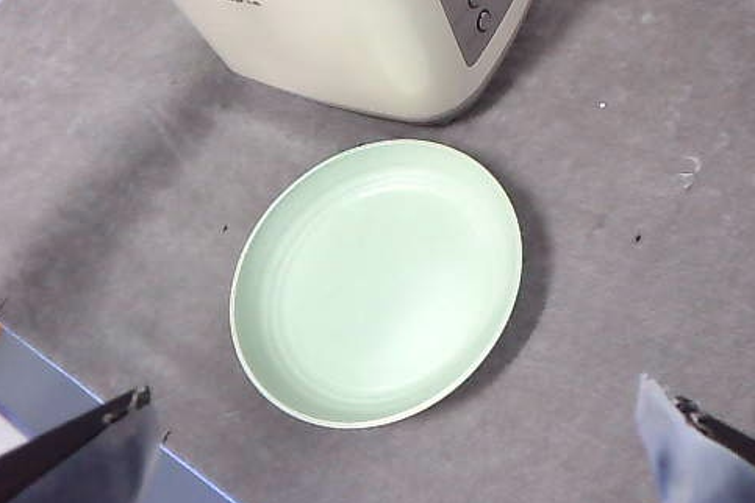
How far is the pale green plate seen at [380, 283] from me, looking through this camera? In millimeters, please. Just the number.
461
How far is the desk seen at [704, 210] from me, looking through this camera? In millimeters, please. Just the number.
408
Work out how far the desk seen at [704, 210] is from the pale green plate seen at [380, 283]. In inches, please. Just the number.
7.9
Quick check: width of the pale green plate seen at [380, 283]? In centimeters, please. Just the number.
19.7
